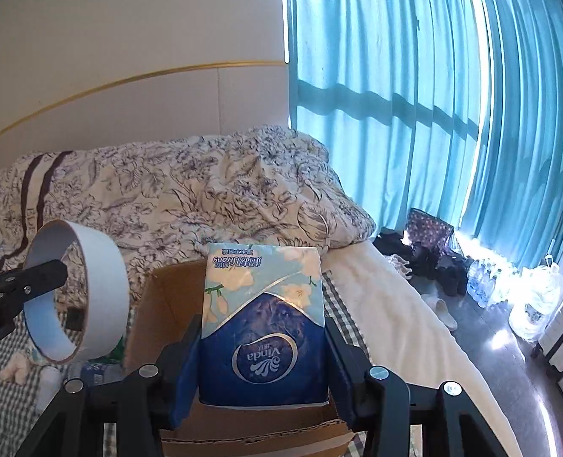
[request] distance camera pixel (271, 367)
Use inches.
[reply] 3.5 in
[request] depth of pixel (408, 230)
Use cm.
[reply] 176.6 cm
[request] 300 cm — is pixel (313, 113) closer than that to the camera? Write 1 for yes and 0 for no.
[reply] 1
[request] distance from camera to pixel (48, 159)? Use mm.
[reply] 678 mm
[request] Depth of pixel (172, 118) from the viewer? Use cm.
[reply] 108.3 cm
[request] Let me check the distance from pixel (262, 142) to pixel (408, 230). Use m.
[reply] 1.441 m
